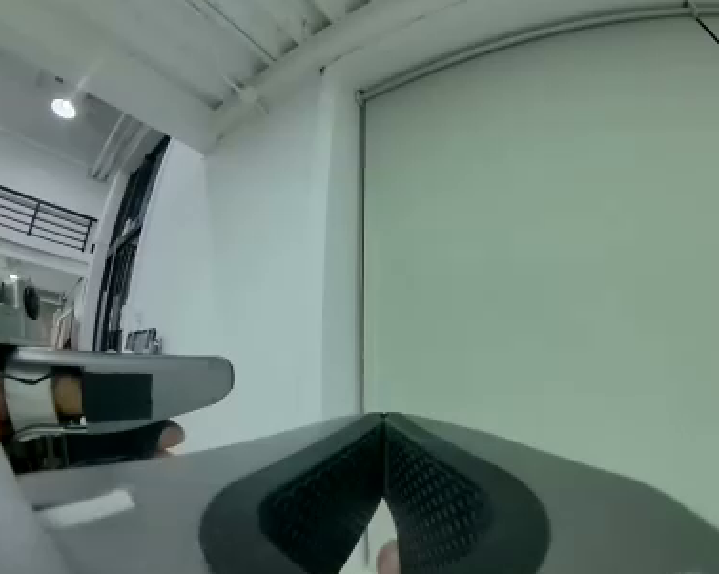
Prompt: Please report the distance between the lens and point 315,203. Answer in cm.
Response: 100.7 centimetres

Prompt: Depth of point 369,279 from the viewer, in cm?
Response: 106.2 centimetres

Prompt: How far does the camera sit from point 143,243, in cm?
Response: 221.2 centimetres

Prompt: Work out which of point 431,382 and point 424,126 is closer to the camera.
Response: Point 431,382

Prompt: What's the range from the camera to point 502,185, in cm?
Response: 83.9 centimetres

